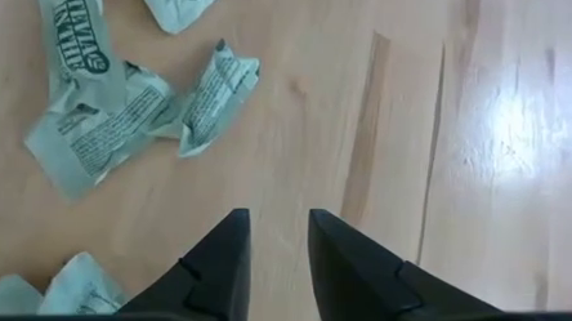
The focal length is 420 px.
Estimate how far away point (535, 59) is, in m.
0.252
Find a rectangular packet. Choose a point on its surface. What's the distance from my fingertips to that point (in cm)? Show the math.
Where the fingertips would meet: pixel (288, 232), depth ≈ 10.9 cm
Rectangular packet: pixel (206, 112), depth ≈ 15.3 cm
Forward = object depth - fingertip depth = 15.3 - 10.9 = 4.4 cm
Right of the fingertips ≈ -2.5 cm
Down from the fingertips ≈ -3.6 cm
Distance = √(forward² + right² + down²) = √(4.4² + (-2.5)² + (-3.6)²) = 6.2 cm
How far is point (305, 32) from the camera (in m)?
0.192
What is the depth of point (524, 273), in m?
0.213
